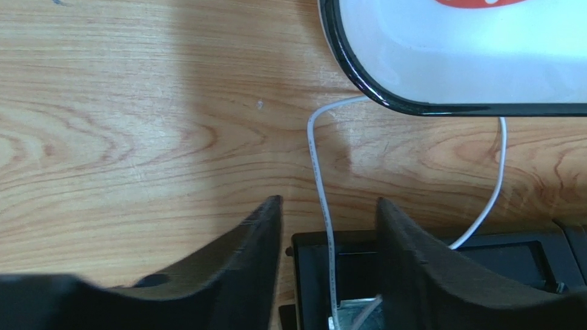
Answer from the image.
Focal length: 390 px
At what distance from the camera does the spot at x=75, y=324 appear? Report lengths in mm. 36 millimeters
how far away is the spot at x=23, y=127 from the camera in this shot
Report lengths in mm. 140 millimeters
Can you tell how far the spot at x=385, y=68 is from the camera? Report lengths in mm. 132 millimeters
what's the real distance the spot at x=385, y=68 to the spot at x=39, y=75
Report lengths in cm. 11.3 centimeters
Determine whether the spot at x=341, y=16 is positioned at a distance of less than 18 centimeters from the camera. Yes
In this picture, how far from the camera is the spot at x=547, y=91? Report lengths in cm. 16.0 centimeters
